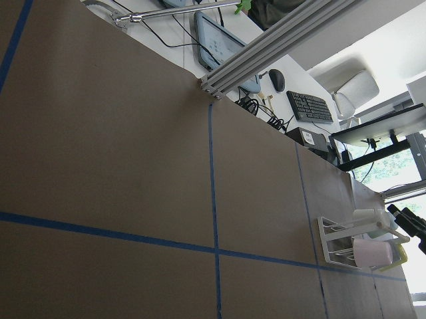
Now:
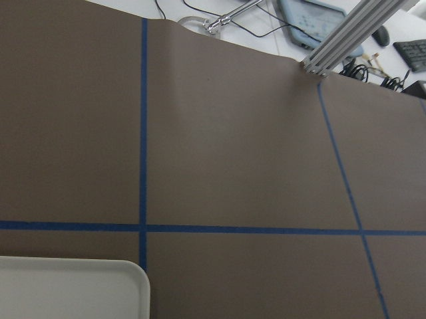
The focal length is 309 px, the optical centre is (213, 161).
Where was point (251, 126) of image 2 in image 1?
[131, 125]
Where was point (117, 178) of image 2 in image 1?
out of view
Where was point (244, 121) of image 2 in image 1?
[125, 118]
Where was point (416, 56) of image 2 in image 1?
[302, 107]
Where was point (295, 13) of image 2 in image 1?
[208, 36]
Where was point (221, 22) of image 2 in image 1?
[132, 18]
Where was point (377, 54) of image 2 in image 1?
[272, 96]
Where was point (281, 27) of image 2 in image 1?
[191, 44]
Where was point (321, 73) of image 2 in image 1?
[215, 94]
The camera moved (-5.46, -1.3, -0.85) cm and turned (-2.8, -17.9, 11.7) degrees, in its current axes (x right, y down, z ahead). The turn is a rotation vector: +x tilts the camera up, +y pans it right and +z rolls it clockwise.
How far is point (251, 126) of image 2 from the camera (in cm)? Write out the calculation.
Same point in image 1: (131, 125)
Lens distortion: small
Corrected for the turn = (131, 125) rotated by (2.8, 17.9, -11.7) degrees = (222, 118)
Shift in x = 222 - 251 = -29 px
Pixels from centre = 222 - 213 = 9 px
Depth = (focal length * move right - pixels from centre * move ahead) / shift = (309 * (-5.46) - 9 * (-0.85)) / (-29) = (-1687.14 - (-7.65)) / (-29) = -1679.49 / (-29) = 57.9 cm
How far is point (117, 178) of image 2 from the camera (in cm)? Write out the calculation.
Same point in image 1: out of view, so can't triangulate
Depth by eye ~ 42.6 cm
